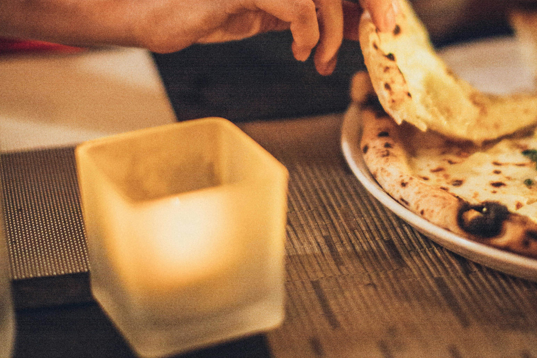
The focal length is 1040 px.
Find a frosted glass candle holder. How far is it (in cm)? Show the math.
Location: (184, 233)
Edge pixels: (160, 127), (208, 344)
Size in pixels = √((208 - 160)² + (344 - 127)²) = 222 px
Actual size ≈ 8.1 cm
Depth = focal length · actual size / size in pixels = 1040 · 8.1 / 222 = 37.9 cm
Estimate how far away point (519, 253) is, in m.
0.41
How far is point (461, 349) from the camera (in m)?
0.39
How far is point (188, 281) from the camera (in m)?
0.37
